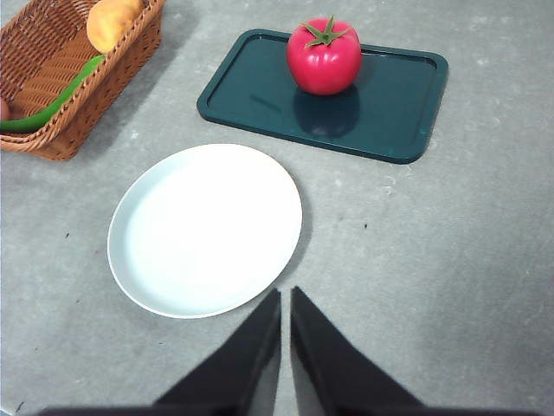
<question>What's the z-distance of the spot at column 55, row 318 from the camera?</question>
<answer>approx. 35.5 centimeters</answer>
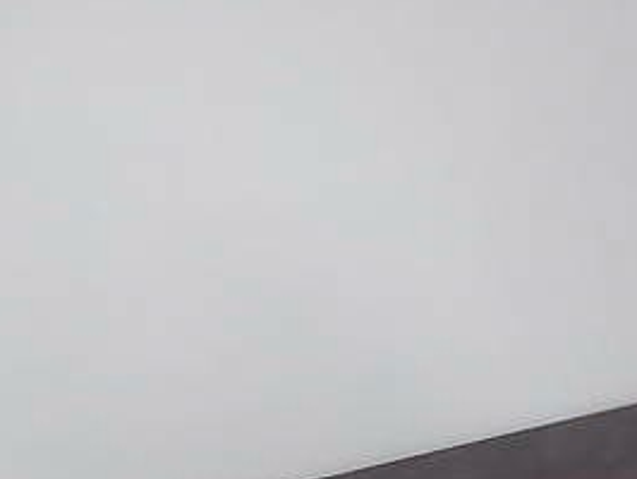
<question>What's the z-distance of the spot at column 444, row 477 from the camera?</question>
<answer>approx. 70.1 centimeters</answer>
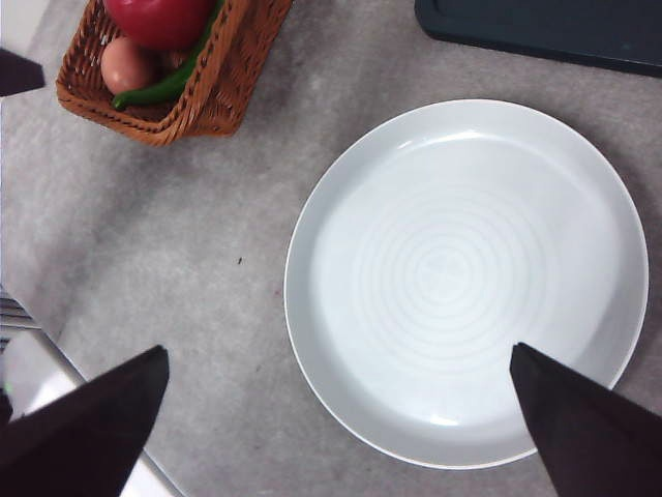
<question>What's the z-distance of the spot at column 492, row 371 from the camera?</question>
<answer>approx. 22.5 centimeters</answer>
